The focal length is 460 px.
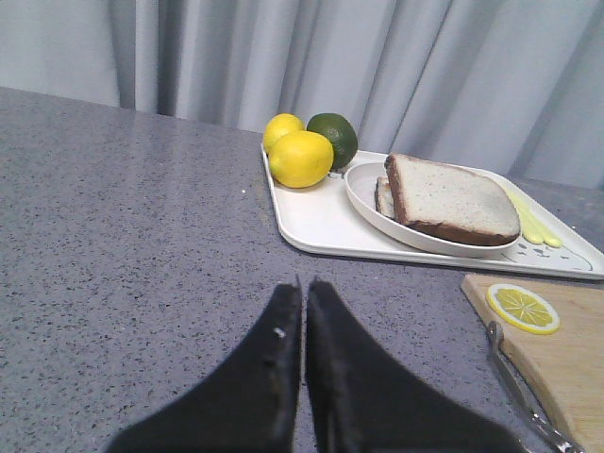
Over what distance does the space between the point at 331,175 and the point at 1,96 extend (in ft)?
1.39

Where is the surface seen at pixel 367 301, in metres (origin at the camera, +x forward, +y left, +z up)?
(0.374, -0.052, -0.078)

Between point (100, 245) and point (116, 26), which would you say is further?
point (116, 26)

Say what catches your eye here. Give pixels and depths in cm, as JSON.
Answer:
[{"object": "tray", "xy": [316, 222], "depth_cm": 47.2}, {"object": "plate", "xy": [363, 189], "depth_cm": 57.1}, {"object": "sandwich", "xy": [447, 198], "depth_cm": 48.0}]

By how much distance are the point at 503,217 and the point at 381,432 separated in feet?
1.53

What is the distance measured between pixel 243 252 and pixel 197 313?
0.09 meters

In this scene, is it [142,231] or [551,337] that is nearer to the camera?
[551,337]

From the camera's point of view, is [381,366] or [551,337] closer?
[381,366]

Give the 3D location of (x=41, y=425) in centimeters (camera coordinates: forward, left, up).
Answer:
(23.1, 12.9, -10.9)

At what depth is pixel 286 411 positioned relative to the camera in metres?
0.07

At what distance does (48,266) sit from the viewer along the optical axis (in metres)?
0.33

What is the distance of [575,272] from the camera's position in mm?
482

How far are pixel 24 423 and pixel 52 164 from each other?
297 millimetres

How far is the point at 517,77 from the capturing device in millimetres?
712

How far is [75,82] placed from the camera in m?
0.62

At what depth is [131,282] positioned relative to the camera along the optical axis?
336mm

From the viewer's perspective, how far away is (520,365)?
32.5 cm

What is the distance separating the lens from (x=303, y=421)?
26.6 centimetres
